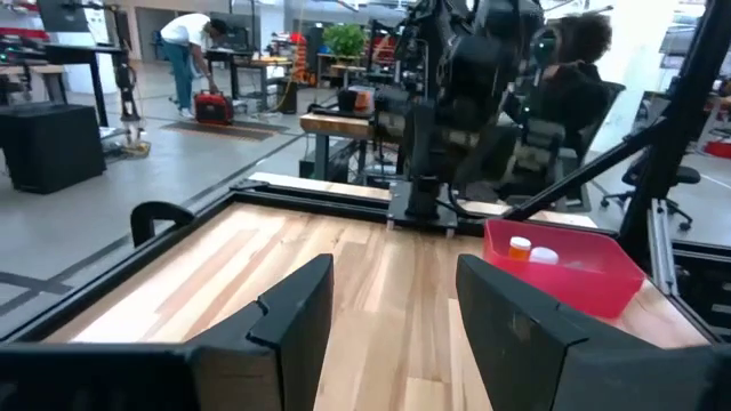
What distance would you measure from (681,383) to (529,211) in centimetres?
65.6

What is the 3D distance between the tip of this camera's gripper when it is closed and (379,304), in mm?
380

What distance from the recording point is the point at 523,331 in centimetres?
7.2

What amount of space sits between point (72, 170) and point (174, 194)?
81.6cm

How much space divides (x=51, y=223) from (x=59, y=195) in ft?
1.662

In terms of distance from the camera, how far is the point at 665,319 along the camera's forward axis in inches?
19.40

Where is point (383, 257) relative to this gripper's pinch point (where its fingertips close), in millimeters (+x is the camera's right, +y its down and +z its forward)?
(14, 59, 479)

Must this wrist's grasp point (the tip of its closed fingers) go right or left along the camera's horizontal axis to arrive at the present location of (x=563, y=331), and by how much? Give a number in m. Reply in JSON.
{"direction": "right", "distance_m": 0.024}

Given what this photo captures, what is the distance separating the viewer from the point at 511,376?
7.7 cm

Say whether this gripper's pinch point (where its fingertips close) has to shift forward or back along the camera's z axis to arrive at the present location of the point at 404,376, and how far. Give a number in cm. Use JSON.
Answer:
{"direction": "forward", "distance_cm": 26.2}

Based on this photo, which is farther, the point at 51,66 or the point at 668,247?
the point at 51,66

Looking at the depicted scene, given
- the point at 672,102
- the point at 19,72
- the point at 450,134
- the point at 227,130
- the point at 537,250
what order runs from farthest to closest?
the point at 227,130 → the point at 19,72 → the point at 672,102 → the point at 537,250 → the point at 450,134

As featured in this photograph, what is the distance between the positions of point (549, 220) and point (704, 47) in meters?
0.356

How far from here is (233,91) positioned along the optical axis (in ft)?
16.762

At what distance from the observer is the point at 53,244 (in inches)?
82.32

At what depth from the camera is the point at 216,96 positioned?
4.887 meters

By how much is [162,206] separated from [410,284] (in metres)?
0.409

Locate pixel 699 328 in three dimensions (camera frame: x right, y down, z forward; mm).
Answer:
(432, 156, 478)

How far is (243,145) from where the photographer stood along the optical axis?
4.365m

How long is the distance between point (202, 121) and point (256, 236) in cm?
526.2

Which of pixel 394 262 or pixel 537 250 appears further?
pixel 394 262

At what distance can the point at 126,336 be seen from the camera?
0.387 m

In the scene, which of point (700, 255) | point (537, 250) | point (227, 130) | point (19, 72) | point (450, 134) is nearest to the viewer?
point (450, 134)

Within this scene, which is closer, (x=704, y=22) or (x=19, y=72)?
(x=704, y=22)

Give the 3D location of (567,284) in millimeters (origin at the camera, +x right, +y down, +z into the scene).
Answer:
(256, 98, 473)

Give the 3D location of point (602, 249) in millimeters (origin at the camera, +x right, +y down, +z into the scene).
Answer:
(352, 62, 552)

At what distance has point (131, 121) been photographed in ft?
13.101
